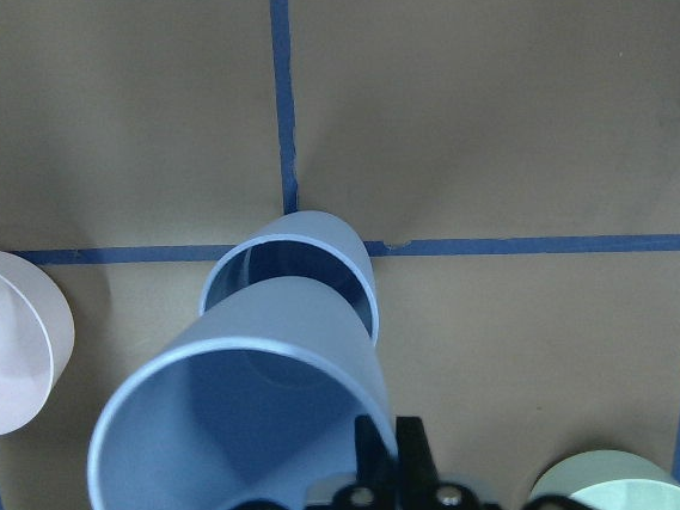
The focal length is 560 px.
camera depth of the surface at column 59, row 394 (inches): 15.1
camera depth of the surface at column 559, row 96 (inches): 11.8
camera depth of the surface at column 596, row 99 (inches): 11.8
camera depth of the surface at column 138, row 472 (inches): 6.2
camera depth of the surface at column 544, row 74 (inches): 11.7
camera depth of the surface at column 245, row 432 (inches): 8.1
